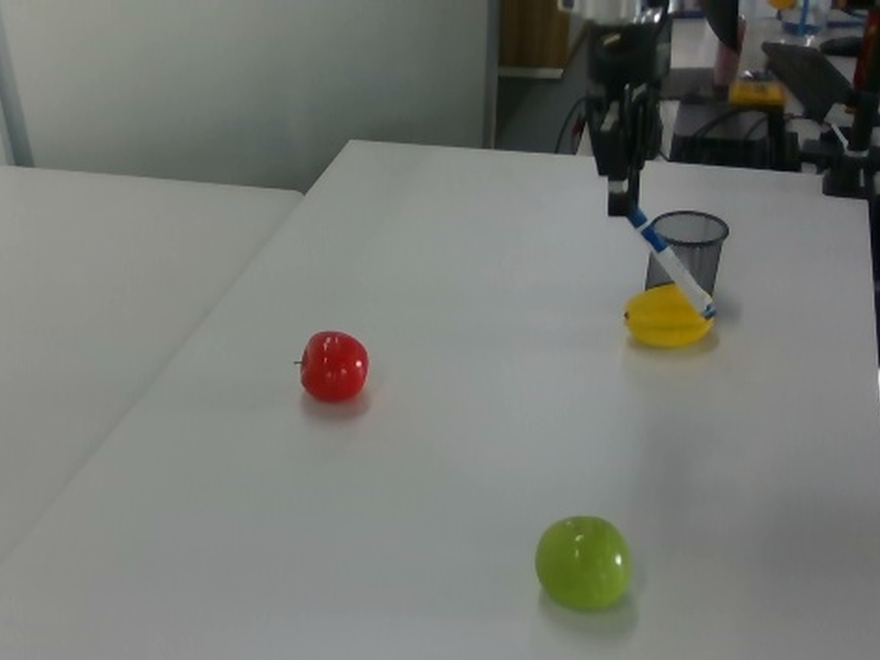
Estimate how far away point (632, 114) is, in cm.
104.6
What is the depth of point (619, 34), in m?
1.028
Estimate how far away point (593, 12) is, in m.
1.008
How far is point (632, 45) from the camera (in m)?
1.006
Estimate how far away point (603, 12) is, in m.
1.001
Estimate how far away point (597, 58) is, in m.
1.029
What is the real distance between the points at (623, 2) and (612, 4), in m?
0.010
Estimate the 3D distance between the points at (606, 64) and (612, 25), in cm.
3.3
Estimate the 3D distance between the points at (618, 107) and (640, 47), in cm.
5.4
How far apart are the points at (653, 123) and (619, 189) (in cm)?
7.8
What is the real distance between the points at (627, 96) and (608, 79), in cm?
2.3
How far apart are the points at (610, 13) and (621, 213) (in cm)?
18.6
